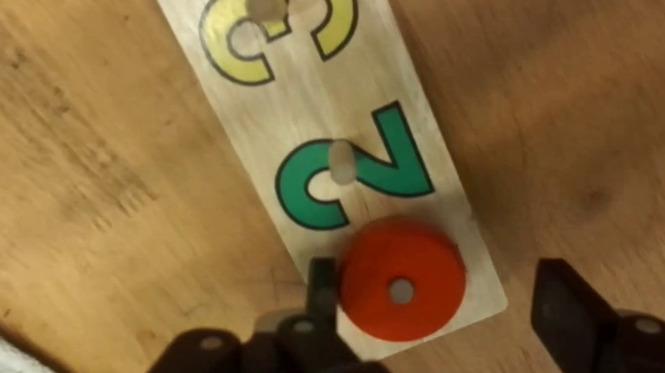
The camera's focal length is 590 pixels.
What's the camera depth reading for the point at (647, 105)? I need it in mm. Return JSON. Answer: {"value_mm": 170}
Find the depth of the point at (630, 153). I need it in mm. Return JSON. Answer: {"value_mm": 174}
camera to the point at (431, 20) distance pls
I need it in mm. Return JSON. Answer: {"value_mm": 163}
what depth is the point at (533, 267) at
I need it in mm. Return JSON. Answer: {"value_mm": 185}
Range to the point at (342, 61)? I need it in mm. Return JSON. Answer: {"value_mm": 164}
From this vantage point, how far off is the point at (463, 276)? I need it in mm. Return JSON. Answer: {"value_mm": 162}
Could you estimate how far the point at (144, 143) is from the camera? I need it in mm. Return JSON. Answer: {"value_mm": 173}
